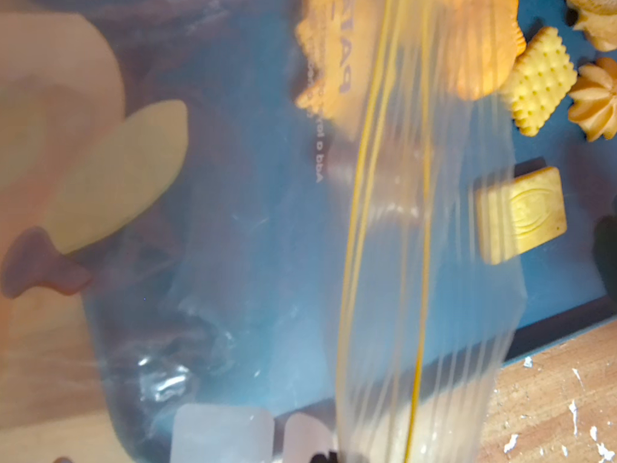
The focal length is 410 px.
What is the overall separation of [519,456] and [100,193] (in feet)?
0.810

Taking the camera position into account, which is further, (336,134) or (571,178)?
(571,178)

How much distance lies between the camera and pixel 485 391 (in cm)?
20.4

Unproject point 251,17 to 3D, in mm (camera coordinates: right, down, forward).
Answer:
(-20, -76, 159)

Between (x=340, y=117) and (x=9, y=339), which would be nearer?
(x=9, y=339)

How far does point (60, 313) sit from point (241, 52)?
0.108m

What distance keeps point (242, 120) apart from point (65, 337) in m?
0.095

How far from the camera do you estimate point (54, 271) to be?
14.5 cm

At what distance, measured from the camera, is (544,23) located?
208 millimetres

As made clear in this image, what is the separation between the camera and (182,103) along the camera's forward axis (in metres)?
0.152

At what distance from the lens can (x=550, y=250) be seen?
0.709ft

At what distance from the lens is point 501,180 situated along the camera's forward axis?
0.650 ft

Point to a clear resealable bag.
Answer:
(235, 145)

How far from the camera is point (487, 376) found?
7.97 inches

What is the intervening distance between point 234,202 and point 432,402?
0.432 feet

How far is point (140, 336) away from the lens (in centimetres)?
15.3

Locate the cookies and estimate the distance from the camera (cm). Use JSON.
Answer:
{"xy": [538, 82], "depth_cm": 19.6}

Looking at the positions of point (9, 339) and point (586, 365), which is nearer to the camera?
point (9, 339)

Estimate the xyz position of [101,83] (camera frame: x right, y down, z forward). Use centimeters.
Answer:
(-6.9, -4.6, 14.6)
